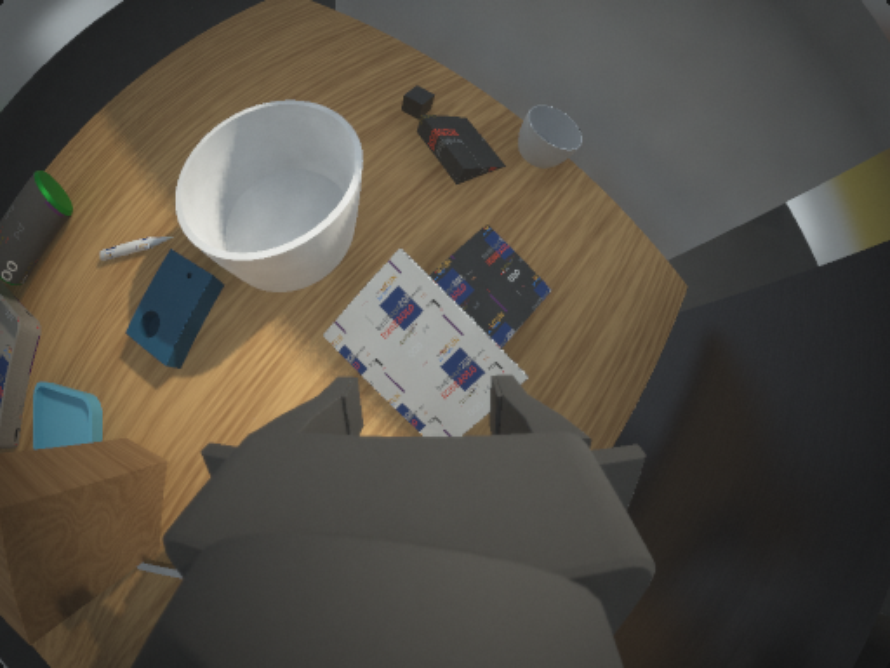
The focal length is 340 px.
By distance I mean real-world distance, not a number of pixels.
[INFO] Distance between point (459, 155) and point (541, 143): 0.082 m
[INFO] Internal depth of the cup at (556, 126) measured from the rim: 0.040 m
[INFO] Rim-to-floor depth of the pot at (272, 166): 0.077 m
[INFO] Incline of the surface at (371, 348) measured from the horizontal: 28°
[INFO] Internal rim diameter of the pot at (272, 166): 0.121 m
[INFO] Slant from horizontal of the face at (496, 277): 0°
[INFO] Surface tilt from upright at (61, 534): 0°
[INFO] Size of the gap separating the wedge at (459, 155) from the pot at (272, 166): 0.092 m
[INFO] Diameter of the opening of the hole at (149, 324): 0.022 m
